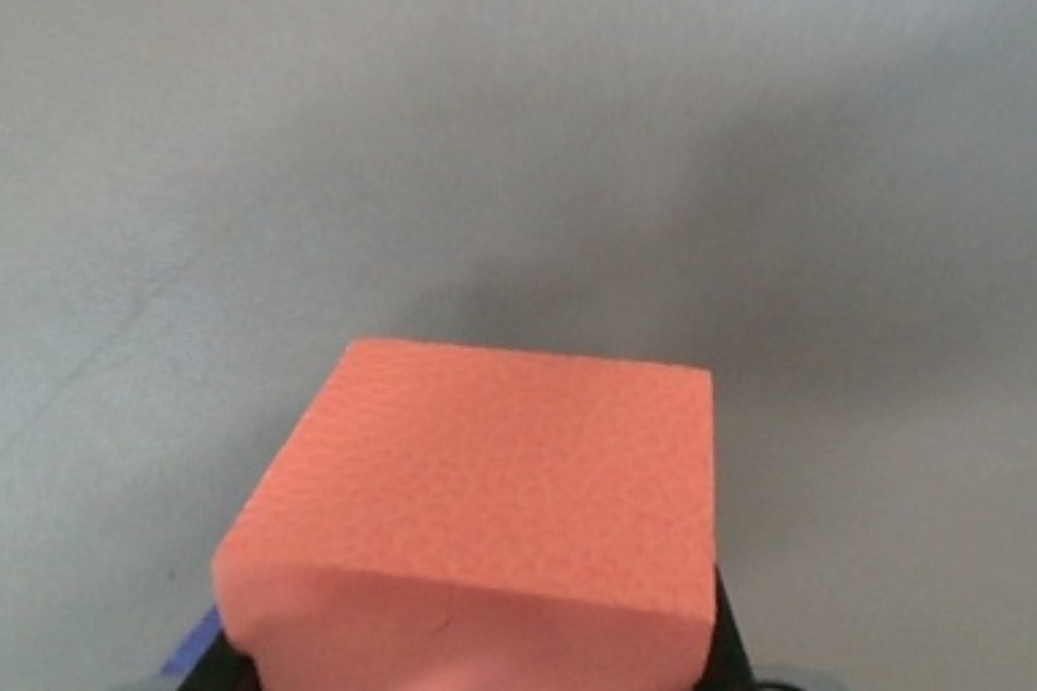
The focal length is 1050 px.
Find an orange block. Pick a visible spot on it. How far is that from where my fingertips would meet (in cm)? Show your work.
Where the fingertips would meet: at (488, 606), depth ≈ 16.4 cm
Orange block: at (463, 570), depth ≈ 12.1 cm
Ahead = object depth - fingertip depth = 12.1 - 16.4 = -4.3 cm
Right of the fingertips ≈ 0.0 cm
Down from the fingertips ≈ -2.0 cm
Straight-line distance = √(ahead² + right² + down²) = √((-4.3)² + 0.0² + (-2.0)²) = 4.7 cm
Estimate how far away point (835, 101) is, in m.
0.244
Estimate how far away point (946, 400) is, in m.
0.253
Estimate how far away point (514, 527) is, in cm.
13.0
